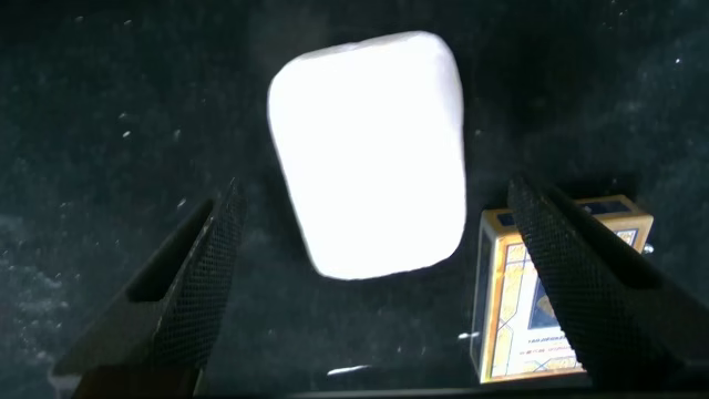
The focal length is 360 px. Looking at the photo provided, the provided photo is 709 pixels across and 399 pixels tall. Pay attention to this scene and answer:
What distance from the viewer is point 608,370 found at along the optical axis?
0.07m

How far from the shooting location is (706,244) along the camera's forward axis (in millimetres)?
159

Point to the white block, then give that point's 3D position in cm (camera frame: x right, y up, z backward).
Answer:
[369, 154], at (0.7, 1.4, -11.3)

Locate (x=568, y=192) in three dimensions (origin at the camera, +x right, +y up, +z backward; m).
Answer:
(0.090, 0.002, -0.145)

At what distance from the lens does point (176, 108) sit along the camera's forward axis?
0.12 meters

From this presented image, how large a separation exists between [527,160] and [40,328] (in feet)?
0.74

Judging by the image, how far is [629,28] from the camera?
11.4 cm

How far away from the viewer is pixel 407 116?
0.11m

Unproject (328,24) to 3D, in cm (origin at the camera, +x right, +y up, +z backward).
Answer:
(-0.6, 5.3, -10.9)

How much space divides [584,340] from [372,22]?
10.3 cm

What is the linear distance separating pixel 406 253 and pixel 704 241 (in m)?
0.14

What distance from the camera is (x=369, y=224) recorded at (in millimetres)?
127

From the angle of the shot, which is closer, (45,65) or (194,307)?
(194,307)

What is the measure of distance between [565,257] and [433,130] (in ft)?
0.17

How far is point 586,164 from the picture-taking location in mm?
138

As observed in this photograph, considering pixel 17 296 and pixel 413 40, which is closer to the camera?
pixel 413 40

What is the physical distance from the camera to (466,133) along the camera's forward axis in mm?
130

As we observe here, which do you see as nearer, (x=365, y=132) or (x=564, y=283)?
(x=564, y=283)
